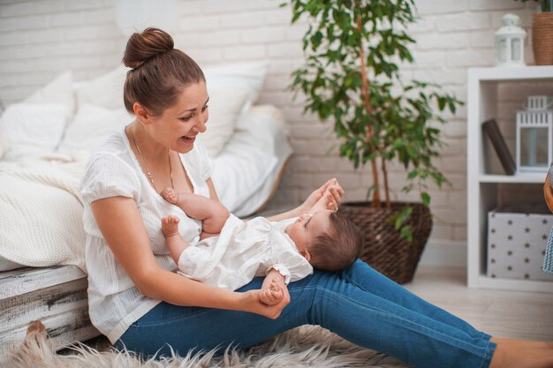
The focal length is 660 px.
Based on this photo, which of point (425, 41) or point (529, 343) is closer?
point (529, 343)

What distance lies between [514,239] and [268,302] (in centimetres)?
153

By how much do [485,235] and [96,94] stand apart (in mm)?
1926

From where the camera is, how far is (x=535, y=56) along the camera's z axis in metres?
2.56

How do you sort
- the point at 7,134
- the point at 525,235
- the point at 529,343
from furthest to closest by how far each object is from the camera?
1. the point at 7,134
2. the point at 525,235
3. the point at 529,343

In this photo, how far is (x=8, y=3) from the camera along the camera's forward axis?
3883 millimetres

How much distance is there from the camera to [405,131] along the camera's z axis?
2641 millimetres

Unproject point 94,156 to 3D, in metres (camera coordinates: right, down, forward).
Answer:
(-0.45, -0.07, 1.64)

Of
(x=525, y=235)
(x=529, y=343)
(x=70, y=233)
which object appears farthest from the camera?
(x=525, y=235)

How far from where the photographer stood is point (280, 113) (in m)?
3.26

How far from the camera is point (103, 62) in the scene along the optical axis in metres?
3.75

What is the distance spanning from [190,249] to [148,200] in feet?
0.56

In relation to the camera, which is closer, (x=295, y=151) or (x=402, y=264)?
(x=402, y=264)

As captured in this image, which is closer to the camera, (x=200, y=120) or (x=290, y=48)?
(x=200, y=120)

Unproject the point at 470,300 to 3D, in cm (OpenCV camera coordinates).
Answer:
(73, 44, 247)

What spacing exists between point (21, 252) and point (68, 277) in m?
0.15

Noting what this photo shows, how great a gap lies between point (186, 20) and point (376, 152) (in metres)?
1.45

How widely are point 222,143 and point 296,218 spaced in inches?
45.3

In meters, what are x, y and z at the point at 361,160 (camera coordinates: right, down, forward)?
(0.38, -0.11, 2.92)

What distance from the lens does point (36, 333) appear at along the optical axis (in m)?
1.73

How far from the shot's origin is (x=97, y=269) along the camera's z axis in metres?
1.70

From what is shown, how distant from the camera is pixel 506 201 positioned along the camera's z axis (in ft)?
9.75

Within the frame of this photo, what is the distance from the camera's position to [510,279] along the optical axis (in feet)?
8.61
